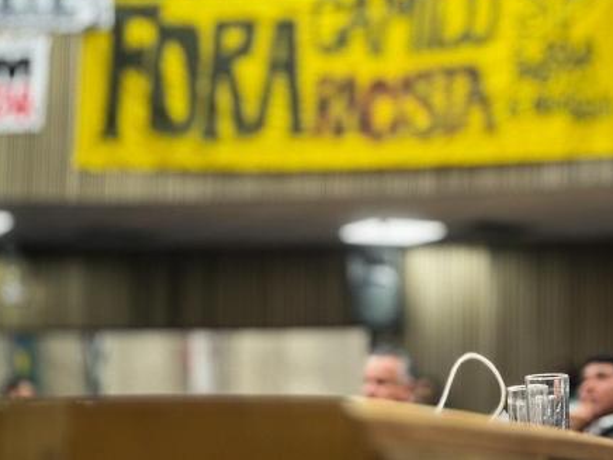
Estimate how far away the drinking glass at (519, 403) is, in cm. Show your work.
Edge pixels: (516, 385), (518, 422)
Real size ≈ 8.4 cm
Apparent size = √((518 - 516)² + (422 - 385)²) = 37 px
Focal length ≈ 1590 px
Distance from the camera = focal length · real size / apparent size = 1590 · 8.4 / 37 = 361.0 cm
